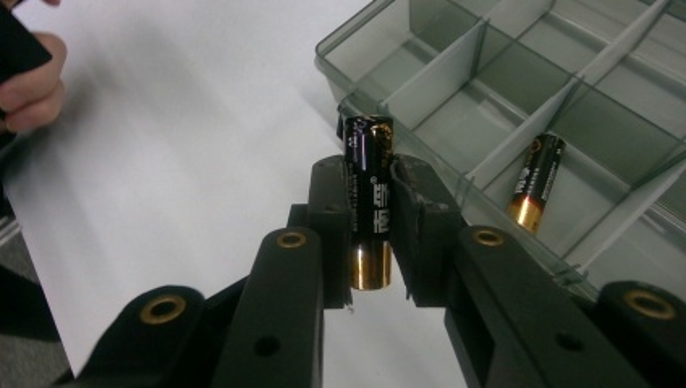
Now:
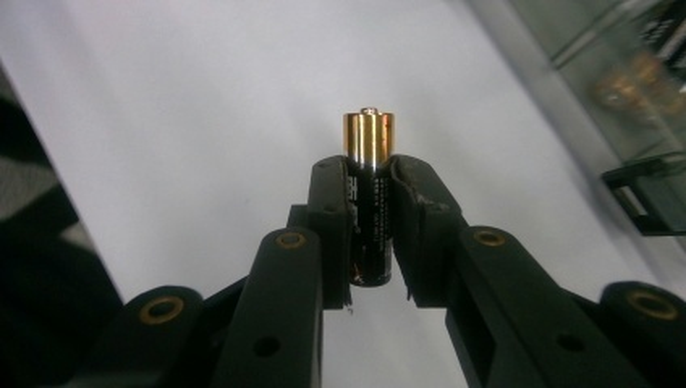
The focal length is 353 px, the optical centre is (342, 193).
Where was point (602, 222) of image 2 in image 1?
hidden
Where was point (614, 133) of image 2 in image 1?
hidden
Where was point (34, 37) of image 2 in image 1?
[64, 252]
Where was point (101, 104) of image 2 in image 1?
[107, 296]
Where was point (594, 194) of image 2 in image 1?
hidden
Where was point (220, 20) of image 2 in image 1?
[198, 216]
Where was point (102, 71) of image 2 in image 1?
[110, 270]
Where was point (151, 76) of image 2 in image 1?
[146, 268]
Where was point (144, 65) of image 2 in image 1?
[142, 259]
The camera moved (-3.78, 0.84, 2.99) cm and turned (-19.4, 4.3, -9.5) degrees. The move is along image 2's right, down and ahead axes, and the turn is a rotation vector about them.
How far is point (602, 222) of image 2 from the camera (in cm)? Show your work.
Match in image 1: hidden, so can't triangulate
Estimated depth ≈ 13.6 cm
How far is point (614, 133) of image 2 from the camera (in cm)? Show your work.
Match in image 1: hidden, so can't triangulate
Estimated depth ≈ 12.8 cm
